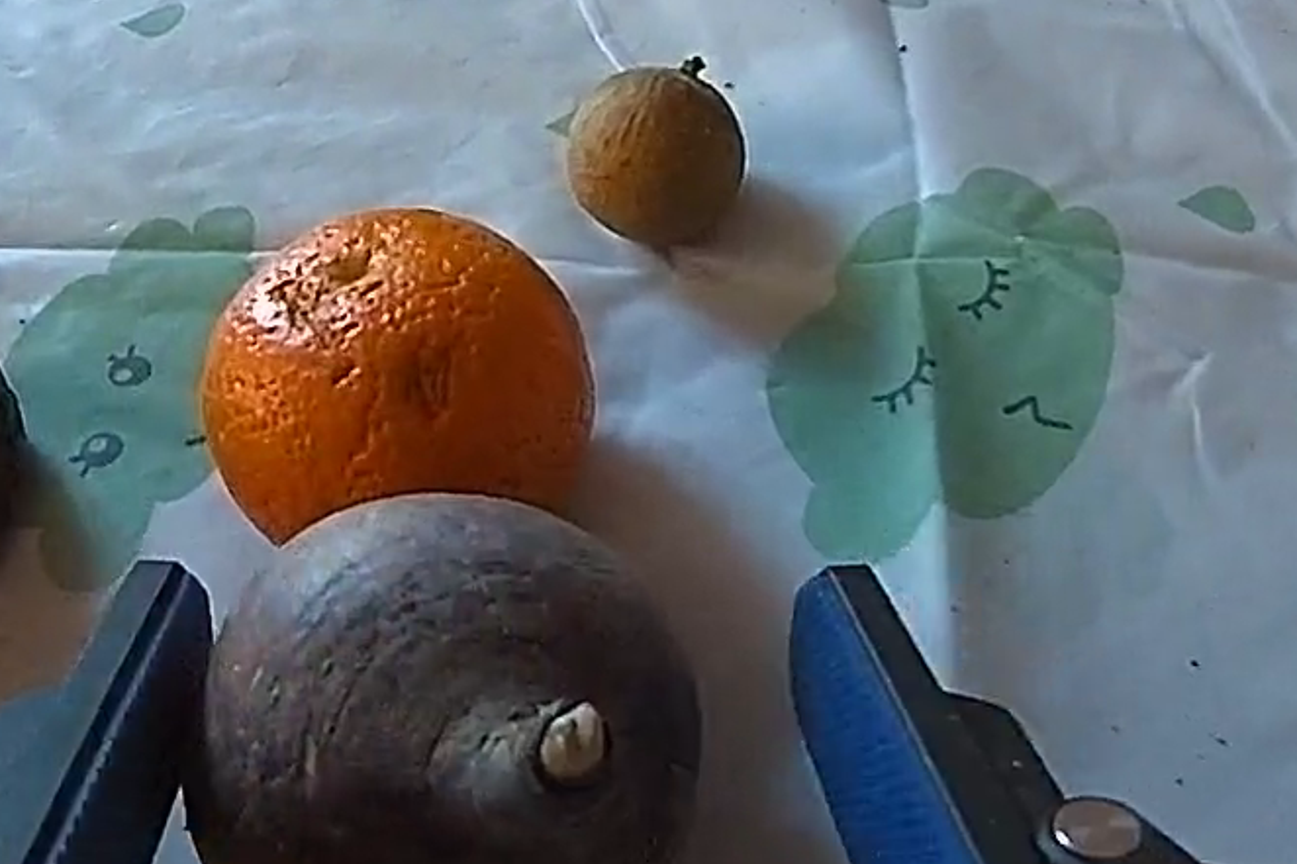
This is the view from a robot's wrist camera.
The yellowish fruit near 649,138: how wide?
A) 4.9 centimeters
B) 1.3 centimeters
C) 0.7 centimeters
D) 2.5 centimeters
Answer: D
Depth reading at the tangerine near 398,349?
A) 7.8 centimeters
B) 12.7 centimeters
C) 20.5 centimeters
D) 4.8 centimeters
Answer: B
In terms of depth, which comes first from the camera: the yellowish fruit near 649,138 or the dark brown round fruit near 441,784?
A) the yellowish fruit
B) the dark brown round fruit
Answer: B
